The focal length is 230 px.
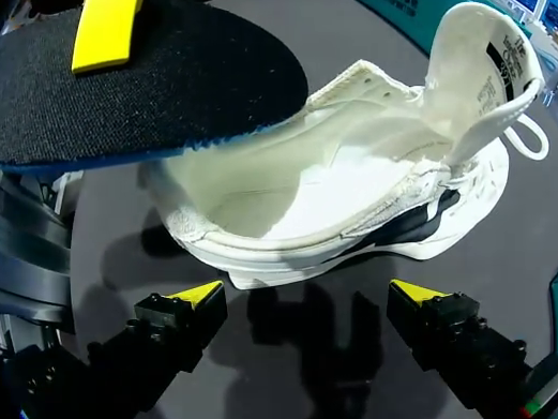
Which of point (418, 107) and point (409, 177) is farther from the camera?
point (418, 107)

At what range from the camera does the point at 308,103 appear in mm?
106

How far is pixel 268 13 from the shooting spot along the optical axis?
0.382 m

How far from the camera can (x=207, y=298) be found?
0.300 ft

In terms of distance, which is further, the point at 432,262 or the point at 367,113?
the point at 432,262

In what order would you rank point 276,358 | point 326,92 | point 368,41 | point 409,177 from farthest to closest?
point 368,41, point 276,358, point 326,92, point 409,177

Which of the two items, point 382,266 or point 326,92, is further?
point 382,266

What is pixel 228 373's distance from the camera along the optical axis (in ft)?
0.495

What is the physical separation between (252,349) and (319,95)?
0.183 meters

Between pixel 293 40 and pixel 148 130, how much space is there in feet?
1.228

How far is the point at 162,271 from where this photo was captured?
0.629 ft

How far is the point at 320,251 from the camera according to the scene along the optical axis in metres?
0.099

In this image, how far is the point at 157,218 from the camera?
21.3 cm

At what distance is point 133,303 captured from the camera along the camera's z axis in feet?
0.602

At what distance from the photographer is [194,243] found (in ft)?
0.302

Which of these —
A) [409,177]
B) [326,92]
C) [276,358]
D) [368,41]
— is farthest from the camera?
[368,41]

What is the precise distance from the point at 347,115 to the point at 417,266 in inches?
5.34

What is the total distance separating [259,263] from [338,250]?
0.038 m

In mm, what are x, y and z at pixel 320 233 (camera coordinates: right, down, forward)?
(17, 10, 94)

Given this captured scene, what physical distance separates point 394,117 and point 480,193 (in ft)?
0.302

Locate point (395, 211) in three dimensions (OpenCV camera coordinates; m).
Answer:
(0.047, 0.001, 0.083)

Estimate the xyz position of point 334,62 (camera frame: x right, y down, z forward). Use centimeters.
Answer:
(7.4, -21.0, 26.9)

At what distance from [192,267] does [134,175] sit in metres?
0.149
